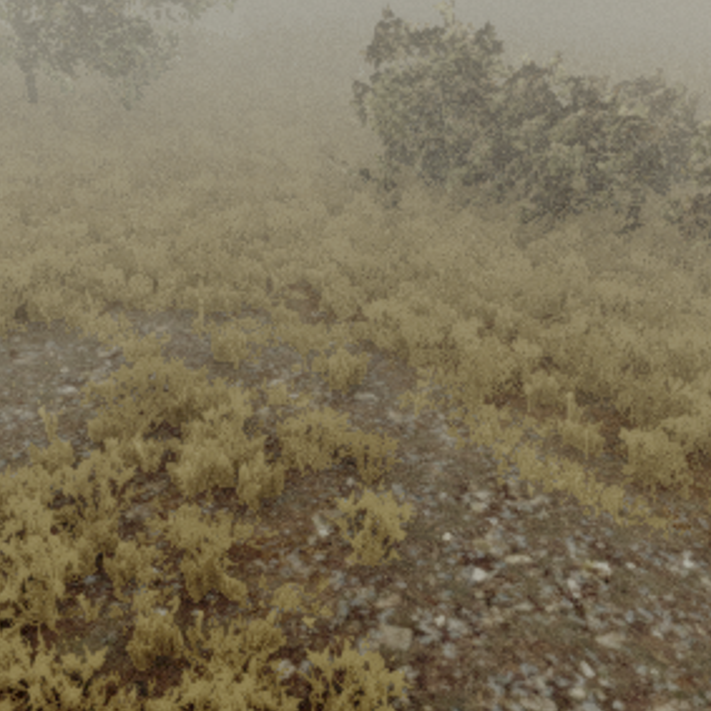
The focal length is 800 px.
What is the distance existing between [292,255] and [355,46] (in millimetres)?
25473

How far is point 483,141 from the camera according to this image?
584 inches

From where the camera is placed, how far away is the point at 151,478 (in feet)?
24.6

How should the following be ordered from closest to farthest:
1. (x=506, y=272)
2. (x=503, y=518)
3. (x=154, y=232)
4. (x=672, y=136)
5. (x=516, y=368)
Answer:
1. (x=503, y=518)
2. (x=516, y=368)
3. (x=506, y=272)
4. (x=154, y=232)
5. (x=672, y=136)

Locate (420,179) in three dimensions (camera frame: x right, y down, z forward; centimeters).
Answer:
(139, -375, 1692)

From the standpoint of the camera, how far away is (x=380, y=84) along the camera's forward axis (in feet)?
47.8

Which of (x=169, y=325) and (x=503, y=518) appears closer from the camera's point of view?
(x=503, y=518)

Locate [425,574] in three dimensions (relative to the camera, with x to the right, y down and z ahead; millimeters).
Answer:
(569, 1745, 6487)

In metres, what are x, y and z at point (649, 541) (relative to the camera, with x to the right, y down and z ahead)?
(2.56, 1.60, 6.99)

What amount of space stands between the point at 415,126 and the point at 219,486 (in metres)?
10.6

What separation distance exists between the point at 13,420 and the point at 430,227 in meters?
7.61

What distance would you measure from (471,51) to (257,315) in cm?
755

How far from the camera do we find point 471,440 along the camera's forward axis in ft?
27.4

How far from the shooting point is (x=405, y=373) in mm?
9680

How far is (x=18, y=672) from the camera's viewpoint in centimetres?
476

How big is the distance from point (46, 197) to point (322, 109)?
12.3 meters

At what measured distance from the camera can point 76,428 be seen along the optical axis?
821 cm

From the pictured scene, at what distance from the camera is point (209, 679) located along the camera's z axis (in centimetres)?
495

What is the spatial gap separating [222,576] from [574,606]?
270 cm

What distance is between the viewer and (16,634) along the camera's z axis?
18.2ft

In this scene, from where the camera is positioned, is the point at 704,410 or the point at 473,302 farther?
the point at 473,302

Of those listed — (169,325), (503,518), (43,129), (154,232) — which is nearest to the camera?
(503,518)

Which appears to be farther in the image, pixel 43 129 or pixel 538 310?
pixel 43 129
